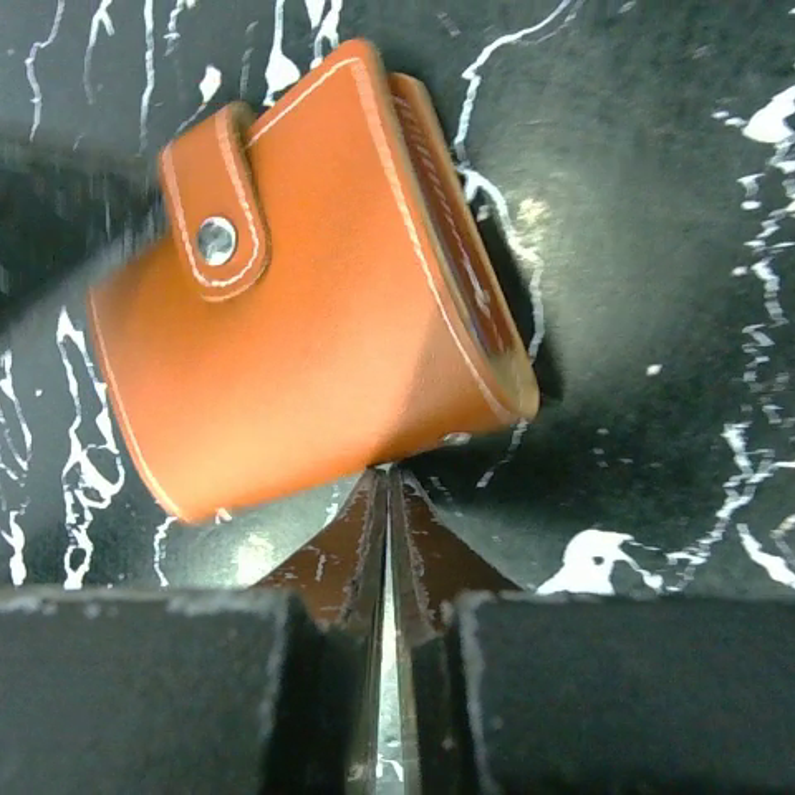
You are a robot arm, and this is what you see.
[request] What's the physical length of the strap? [cm] Format: JSON
[reply] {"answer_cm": 3.7}
[request] Where along the depth axis is the card holder, counting from the camera? [cm] Format: JSON
[reply] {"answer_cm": 13.1}
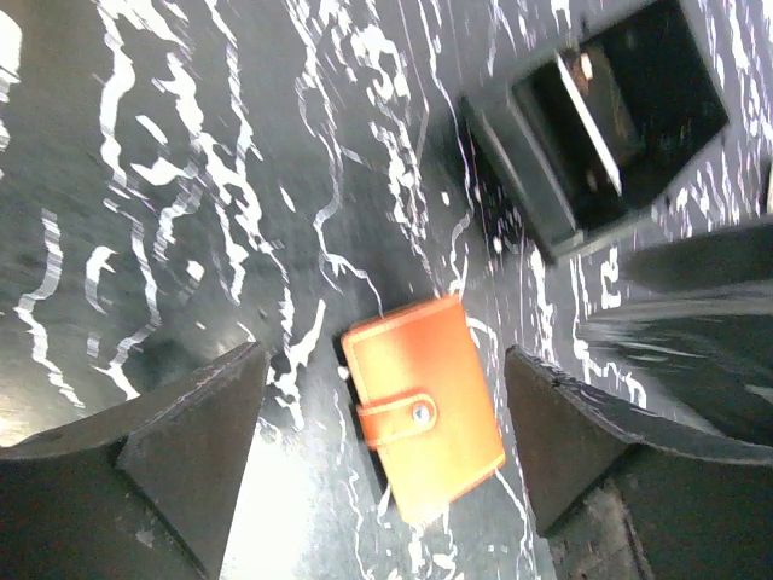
[request] Where along the depth axis is the strap, counting from the camera? [cm] Format: JSON
[reply] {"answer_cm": 24.5}
